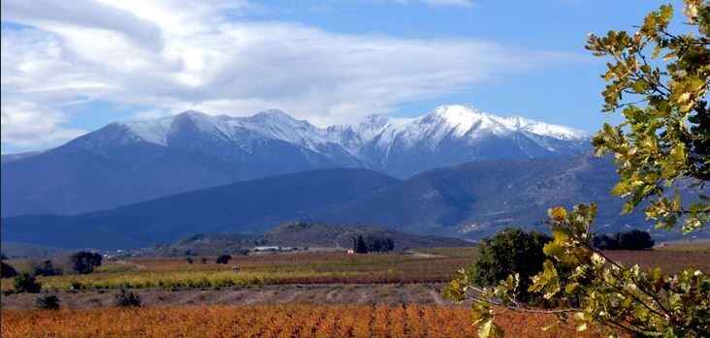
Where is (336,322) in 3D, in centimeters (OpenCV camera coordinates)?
(-111, 904, 4772)

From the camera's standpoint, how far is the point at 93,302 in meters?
77.9

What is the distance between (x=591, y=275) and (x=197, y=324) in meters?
43.4

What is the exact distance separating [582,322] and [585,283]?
49 centimetres

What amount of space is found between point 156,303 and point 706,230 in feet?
237

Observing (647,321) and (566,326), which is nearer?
(647,321)

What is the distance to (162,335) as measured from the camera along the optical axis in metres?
43.4

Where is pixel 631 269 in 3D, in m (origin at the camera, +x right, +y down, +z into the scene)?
(2.64, 0.96, 7.76)

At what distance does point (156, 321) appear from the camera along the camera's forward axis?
169 ft

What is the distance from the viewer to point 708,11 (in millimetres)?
6801

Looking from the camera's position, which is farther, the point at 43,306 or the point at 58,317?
the point at 43,306

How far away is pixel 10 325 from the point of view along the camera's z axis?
49906 millimetres

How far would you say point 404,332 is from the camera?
43875 mm

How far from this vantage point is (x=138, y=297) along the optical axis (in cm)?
7188

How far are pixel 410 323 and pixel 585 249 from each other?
1605 inches

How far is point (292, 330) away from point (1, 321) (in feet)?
74.3

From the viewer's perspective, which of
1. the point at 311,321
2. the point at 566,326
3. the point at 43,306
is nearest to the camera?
the point at 566,326

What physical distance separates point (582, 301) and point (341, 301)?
64733mm

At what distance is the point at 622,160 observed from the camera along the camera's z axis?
7348 millimetres

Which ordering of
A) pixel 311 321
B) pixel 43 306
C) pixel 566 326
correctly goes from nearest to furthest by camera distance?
1. pixel 566 326
2. pixel 311 321
3. pixel 43 306

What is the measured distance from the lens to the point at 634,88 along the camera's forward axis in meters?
7.40

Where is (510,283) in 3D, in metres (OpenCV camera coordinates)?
(1.56, 1.15, 8.17)
